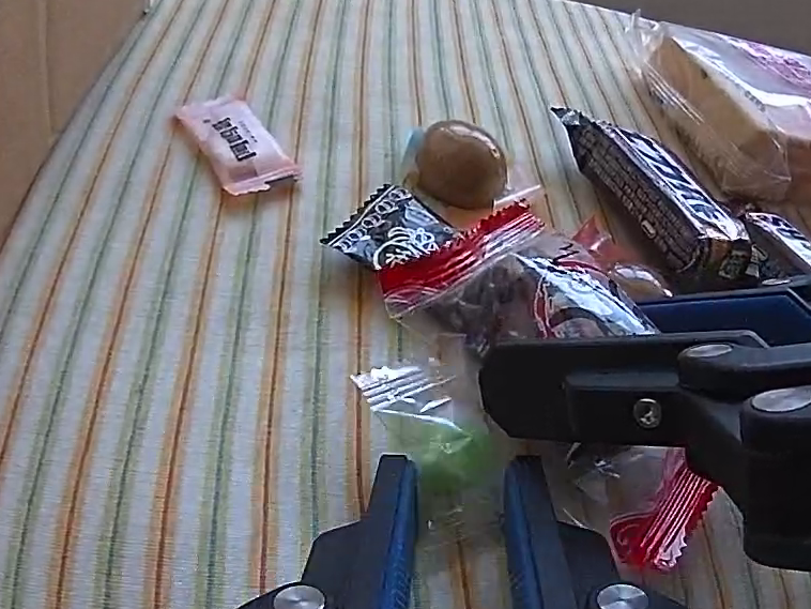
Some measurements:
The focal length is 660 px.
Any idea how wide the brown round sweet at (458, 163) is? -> 26 millimetres
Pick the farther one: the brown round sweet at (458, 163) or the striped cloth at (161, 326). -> the brown round sweet
